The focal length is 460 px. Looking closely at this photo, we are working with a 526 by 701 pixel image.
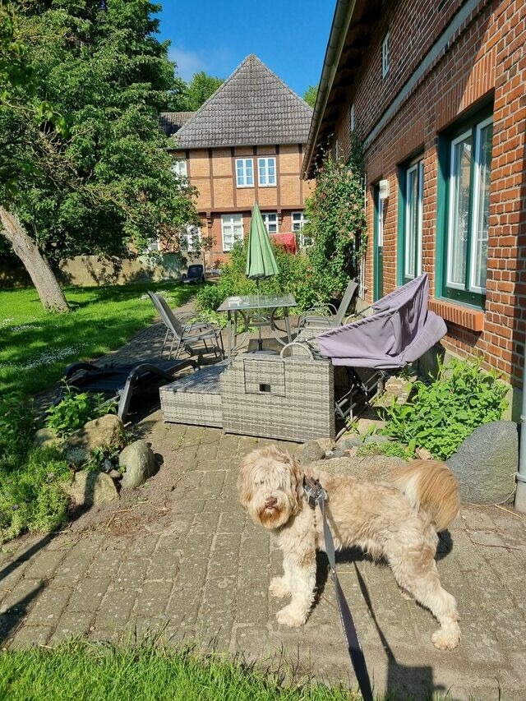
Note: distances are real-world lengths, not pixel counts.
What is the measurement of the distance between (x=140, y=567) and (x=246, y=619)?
829mm

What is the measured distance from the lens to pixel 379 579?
8.87ft

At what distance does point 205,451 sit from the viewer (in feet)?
15.1

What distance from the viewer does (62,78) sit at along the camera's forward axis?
14633mm

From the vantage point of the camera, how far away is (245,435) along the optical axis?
4918mm

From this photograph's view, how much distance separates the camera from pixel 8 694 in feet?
6.63

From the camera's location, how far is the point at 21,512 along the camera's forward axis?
3.34 m

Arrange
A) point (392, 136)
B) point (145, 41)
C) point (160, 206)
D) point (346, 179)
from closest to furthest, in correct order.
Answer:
1. point (392, 136)
2. point (346, 179)
3. point (160, 206)
4. point (145, 41)

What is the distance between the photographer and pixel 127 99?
20.2 meters

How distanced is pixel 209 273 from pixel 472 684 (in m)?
27.6

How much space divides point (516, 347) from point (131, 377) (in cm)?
371

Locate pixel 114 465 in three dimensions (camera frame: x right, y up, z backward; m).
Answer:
(-1.29, -1.00, -4.02)

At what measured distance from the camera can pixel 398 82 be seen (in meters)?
6.48

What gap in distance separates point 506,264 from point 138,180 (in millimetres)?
14246

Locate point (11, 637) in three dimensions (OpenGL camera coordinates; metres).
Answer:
(-1.32, -1.50, -2.42)

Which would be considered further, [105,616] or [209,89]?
[209,89]

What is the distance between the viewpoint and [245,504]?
2.25m

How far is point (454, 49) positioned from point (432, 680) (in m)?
5.21

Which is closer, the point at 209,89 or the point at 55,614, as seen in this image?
the point at 55,614

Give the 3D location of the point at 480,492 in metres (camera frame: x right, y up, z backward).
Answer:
(1.56, -1.02, -3.31)

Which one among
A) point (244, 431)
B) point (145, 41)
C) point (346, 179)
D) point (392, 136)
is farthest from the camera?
point (145, 41)

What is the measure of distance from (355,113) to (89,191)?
7655mm

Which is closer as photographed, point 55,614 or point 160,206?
point 55,614
